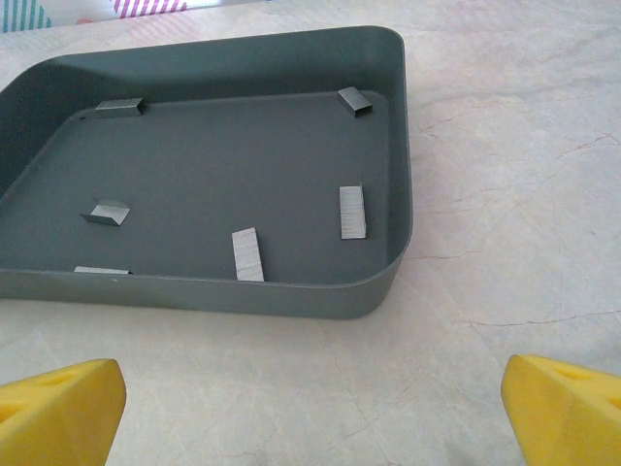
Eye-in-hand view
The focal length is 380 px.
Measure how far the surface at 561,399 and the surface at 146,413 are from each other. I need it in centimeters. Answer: The segment joining the surface at 561,399 and the surface at 146,413 has a length of 14.7 centimetres.
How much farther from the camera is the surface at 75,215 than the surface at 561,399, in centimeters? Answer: The depth offset of the surface at 75,215 relative to the surface at 561,399 is 15.8 centimetres.
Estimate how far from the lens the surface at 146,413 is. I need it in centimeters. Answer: The distance from the camera to the surface at 146,413 is 15.4 centimetres.
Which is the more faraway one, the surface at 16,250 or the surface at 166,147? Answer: For the surface at 16,250 versus the surface at 166,147, the deeper object is the surface at 166,147.
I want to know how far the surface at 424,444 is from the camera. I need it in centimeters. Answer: The camera is separated from the surface at 424,444 by 13.3 centimetres.
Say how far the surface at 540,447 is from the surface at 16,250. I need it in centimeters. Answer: From the surface at 540,447 to the surface at 16,250 it is 26.1 centimetres.
